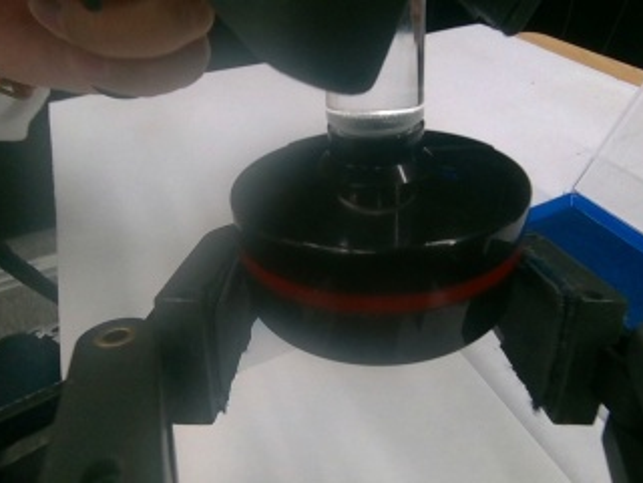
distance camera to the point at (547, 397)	8 cm.
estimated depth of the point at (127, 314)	21 cm.
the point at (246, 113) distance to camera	37 cm.
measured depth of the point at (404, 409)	17 cm.
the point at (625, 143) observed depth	28 cm.
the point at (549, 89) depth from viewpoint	40 cm.
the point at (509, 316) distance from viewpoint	9 cm.
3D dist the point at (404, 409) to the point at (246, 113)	28 cm.
